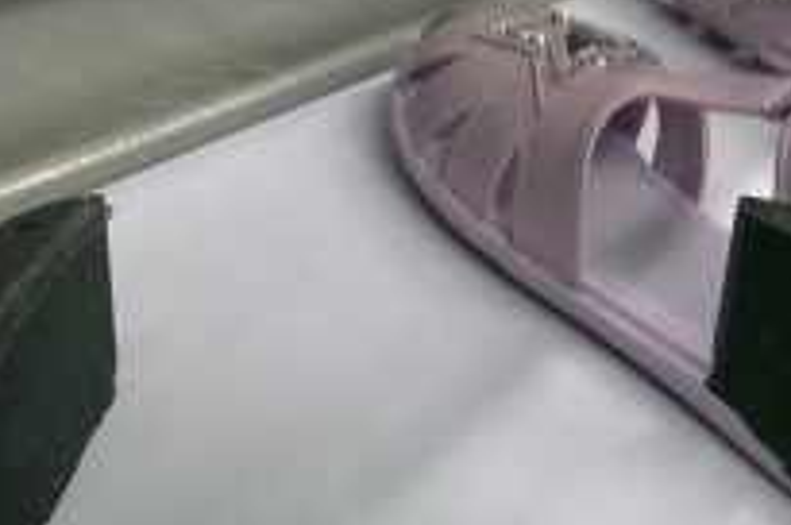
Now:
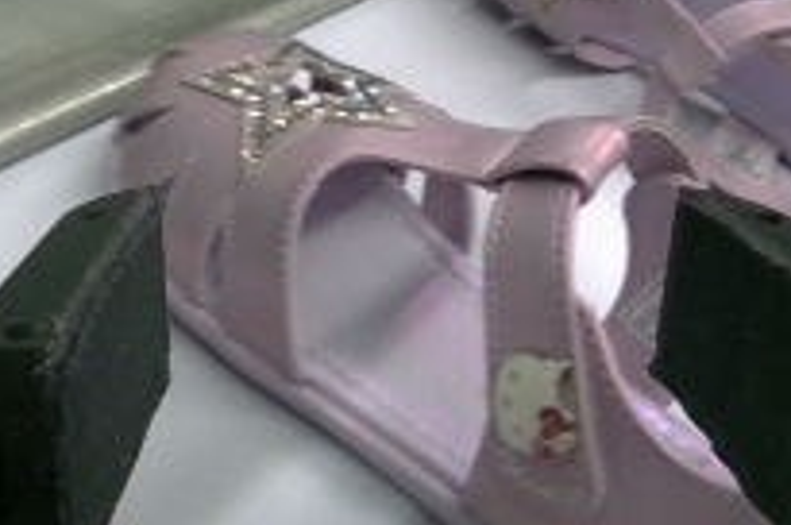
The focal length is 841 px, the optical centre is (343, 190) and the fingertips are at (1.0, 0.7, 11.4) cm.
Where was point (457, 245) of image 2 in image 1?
[688, 196]
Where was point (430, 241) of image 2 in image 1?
[663, 191]
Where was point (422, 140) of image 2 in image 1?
[700, 84]
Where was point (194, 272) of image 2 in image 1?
[485, 192]
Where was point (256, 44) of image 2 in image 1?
[523, 11]
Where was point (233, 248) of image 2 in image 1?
[527, 170]
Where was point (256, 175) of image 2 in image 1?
[551, 108]
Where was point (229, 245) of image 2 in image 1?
[523, 167]
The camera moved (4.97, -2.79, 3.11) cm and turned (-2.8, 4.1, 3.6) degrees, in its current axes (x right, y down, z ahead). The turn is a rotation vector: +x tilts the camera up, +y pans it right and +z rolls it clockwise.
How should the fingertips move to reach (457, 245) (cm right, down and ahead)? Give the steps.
In image 1: (688, 196)
Lens distortion: small
Without the rotation = (688, 196) rotated by (2.8, -4.1, -3.6) degrees = (618, 136)
Disparity in x = 618 − 457 = 161 px
Pixels from centre = 618 − 343 = 275 px
Depth = (focal length × move right − pixels from centre × move ahead) ÷ disparity = (841 × 4.97 − 275 × 3.11) ÷ 161 = (4179.77 − 855.25) ÷ 161 = 3324.52 ÷ 161 = 20.6 cm
Right of the camera = (x − centre x) × depth ÷ focal length = (457 − 343) × 20.6 ÷ 841 = 2.8 cm
Down from the camera = (y − centre y) × depth ÷ focal length = (245 − 190) × 20.6 ÷ 841 = 1.3 cm
From the fingertips = (right, down, depth) − fingertips = (2.8, 1.3, 20.6) − (1.0, 0.7, 11.4) = (1.8, 0.6, 9.2) cm
If I closed now, would that point be between the fingertips? no
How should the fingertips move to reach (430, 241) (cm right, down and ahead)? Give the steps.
In image 1: (663, 191)
Lens distortion: small
Without the rotation = (663, 191) rotated by (2.8, -4.1, -3.6) degrees = (594, 133)
Disparity in x = 594 − 430 = 164 px
Pixels from centre = 594 − 343 = 251 px
Depth = (focal length × move right − pixels from centre × move ahead) ÷ disparity = (841 × 4.97 − 251 × 3.11) ÷ 164 = (4179.77 − 780.61) ÷ 164 = 3399.16 ÷ 164 = 20.7 cm
Right of the camera = (x − centre x) × depth ÷ focal length = (430 − 343) × 20.7 ÷ 841 = 2.1 cm
Down from the camera = (y − centre y) × depth ÷ focal length = (241 − 190) × 20.7 ÷ 841 = 1.3 cm
From the fingertips = (right, down, depth) − fingertips = (2.1, 1.3, 20.7) − (1.0, 0.7, 11.4) = (1.1, 0.6, 9.3) cm
If I closed now, would that point be between the fingertips? no
